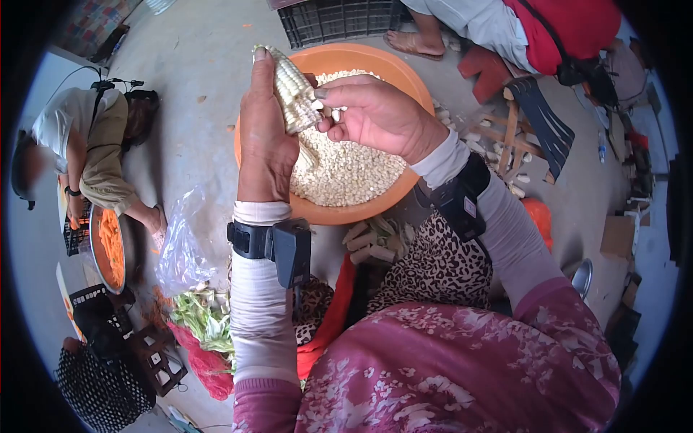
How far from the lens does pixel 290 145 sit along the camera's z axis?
0.683ft

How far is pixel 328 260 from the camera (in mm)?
718

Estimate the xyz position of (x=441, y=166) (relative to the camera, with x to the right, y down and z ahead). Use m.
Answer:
(0.095, -0.045, 0.206)

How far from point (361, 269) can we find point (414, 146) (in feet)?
1.642

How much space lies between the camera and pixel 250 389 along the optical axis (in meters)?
0.153

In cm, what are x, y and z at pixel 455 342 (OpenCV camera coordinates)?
(11.8, 14.5, 19.1)

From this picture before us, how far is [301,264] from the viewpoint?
20.4 centimetres

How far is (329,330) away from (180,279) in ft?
2.100

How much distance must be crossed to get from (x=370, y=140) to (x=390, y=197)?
13.16 inches

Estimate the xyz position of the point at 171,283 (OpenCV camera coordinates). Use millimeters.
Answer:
(-659, 272, 600)

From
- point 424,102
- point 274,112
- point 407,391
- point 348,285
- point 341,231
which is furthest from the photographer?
point 341,231

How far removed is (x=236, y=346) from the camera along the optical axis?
7.97 inches

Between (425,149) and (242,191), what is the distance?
0.181 metres

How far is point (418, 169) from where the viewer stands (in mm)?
223

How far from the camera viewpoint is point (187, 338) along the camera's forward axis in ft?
2.279

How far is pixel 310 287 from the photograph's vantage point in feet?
1.207

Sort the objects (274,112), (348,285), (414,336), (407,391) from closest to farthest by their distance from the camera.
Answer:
1. (407,391)
2. (274,112)
3. (414,336)
4. (348,285)

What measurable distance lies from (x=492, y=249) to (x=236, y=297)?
0.312 metres

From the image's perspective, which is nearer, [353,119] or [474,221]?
[474,221]

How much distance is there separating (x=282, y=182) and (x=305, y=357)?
0.286m

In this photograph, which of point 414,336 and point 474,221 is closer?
point 474,221

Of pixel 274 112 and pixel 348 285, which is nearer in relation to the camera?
pixel 274 112

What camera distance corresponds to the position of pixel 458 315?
0.238m
